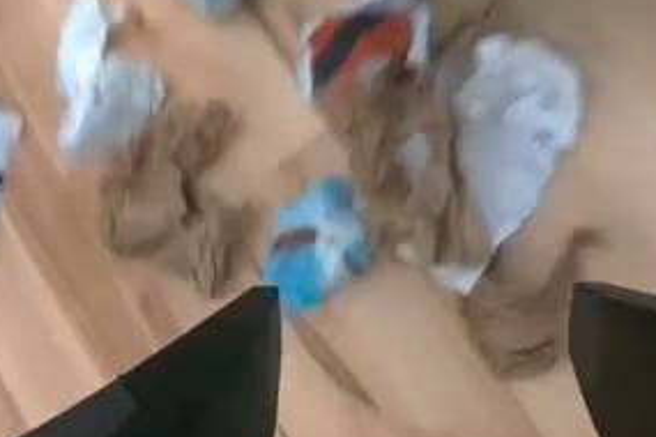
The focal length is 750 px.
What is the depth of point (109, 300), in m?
0.388
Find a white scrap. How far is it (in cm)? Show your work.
Position in the image: (109, 86)
Opposite edges: (58, 77), (159, 74)
Size in pixels = √((159 − 58)² + (77 − 74)²) = 101 px
Real size ≈ 5.5 cm
Distance = focal length × real size ÷ size in pixels = 750 × 5.5 ÷ 101 = 40.8 cm
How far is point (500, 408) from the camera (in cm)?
33.4
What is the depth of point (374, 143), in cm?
33.4
